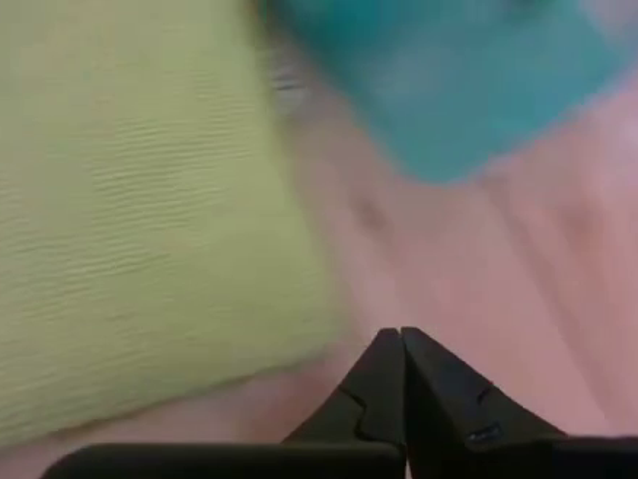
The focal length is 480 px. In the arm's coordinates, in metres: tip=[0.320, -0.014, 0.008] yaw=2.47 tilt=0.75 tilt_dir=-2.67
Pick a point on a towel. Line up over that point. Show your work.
Towel: pixel (72, 219)
Going straight down, the gripper lands at: (344, 360)
Gap right in the image ≈ -0.076 m
Gap up in the image ≈ 0.033 m
Image right, in the arm's axes = (cos(yaw), sin(yaw)) = (cos(2.47), sin(2.47)) = (-0.783, 0.622)
Image up, in the arm's axes = (-sin(yaw), cos(yaw)) = (-0.622, -0.783)
Move = gap right × image right + gap up × image up = -0.076 × (-0.783, 0.622) + 0.033 × (-0.622, -0.783) = (0.039, -0.073) m
New position = tip + move = (0.320, -0.014) + (0.039, -0.073) = (0.359, -0.087) m
Distance to move = √(0.039² + (-0.073)²) = 0.083 m
Lined up already (within 0.02 m)? 0.083 ≥ 0.02, so no
